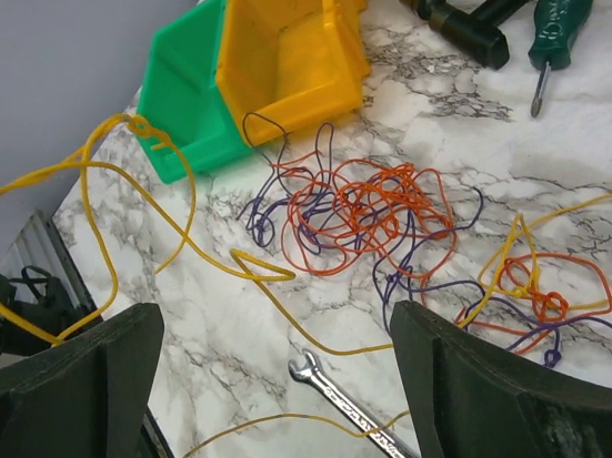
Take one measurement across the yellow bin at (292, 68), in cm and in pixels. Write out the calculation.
Actual span ≈ 13.7 cm
Opposite edges: (218, 65), (369, 65)
Span in the image = 369 − 218 = 151 px
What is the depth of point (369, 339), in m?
0.311
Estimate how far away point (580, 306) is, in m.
0.244
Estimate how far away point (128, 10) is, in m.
0.671
